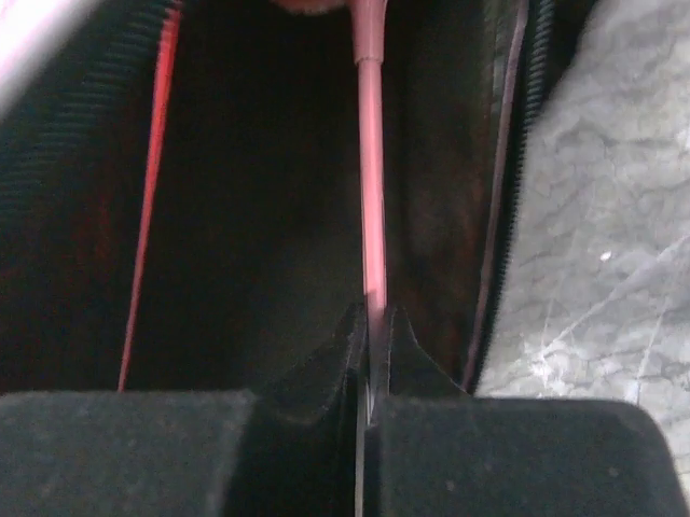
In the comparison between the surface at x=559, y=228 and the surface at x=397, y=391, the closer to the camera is the surface at x=397, y=391.
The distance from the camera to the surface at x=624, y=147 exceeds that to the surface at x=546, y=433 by 14.7 cm.
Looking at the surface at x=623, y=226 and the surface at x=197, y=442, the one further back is the surface at x=623, y=226.
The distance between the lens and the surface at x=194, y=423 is 3.4 cm.
